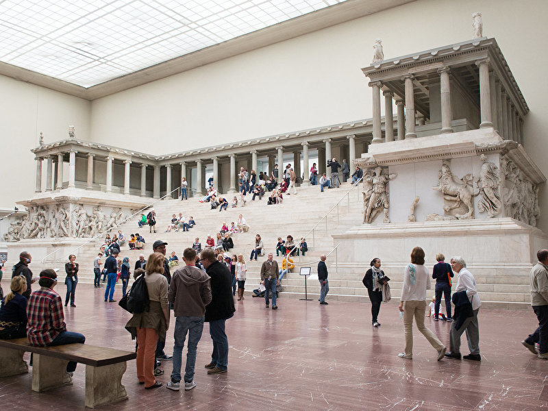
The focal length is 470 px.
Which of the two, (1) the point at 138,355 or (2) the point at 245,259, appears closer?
(1) the point at 138,355

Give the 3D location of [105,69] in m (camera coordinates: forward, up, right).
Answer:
(44.75, 12.97, -16.11)

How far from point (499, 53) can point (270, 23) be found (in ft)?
73.2

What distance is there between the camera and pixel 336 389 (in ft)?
17.9

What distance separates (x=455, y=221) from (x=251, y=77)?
27160 millimetres

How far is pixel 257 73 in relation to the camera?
39.2 metres

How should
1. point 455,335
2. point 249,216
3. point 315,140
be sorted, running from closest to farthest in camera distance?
1. point 455,335
2. point 249,216
3. point 315,140

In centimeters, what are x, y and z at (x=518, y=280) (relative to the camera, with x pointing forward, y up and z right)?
(1376, -220, 716)

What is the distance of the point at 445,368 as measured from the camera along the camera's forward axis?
6430 millimetres

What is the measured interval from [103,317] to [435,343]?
8.02 m

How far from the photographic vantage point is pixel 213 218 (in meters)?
28.4

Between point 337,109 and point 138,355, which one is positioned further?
point 337,109

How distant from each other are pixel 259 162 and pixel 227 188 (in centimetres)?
350

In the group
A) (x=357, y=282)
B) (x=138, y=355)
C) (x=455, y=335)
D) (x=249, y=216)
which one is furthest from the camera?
(x=249, y=216)

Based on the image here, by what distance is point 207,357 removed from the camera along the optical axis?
23.5 ft

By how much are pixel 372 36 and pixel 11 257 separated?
29.7 m

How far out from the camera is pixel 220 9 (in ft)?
113

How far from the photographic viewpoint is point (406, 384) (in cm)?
564

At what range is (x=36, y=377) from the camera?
18.0ft

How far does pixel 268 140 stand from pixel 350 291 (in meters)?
20.4

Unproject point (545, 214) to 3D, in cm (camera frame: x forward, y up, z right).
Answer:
(2414, -44, 1398)

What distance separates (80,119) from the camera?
162ft

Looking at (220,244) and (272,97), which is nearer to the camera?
(220,244)
